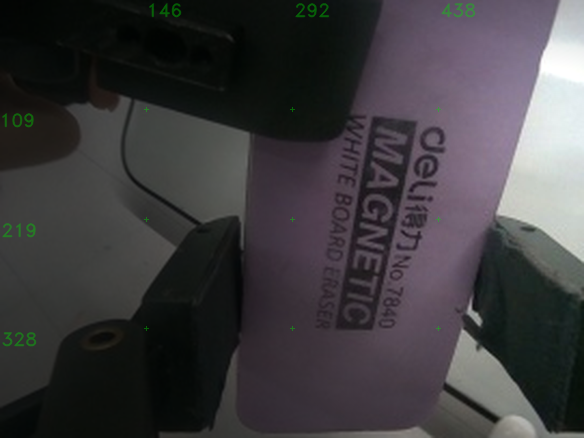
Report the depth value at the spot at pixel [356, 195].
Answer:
3.3 in
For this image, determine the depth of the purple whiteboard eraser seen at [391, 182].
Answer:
3.3 in
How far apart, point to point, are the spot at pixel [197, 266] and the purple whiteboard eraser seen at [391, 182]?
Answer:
1.4 in
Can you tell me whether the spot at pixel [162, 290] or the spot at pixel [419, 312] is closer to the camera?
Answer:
the spot at pixel [162, 290]
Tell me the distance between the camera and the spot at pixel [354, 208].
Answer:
3.3 in
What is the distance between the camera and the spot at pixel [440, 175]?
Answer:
3.3 in
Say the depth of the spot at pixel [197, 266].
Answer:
3.1 in
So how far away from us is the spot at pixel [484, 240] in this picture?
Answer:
3.5 in
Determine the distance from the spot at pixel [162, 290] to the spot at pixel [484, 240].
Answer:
2.4 in
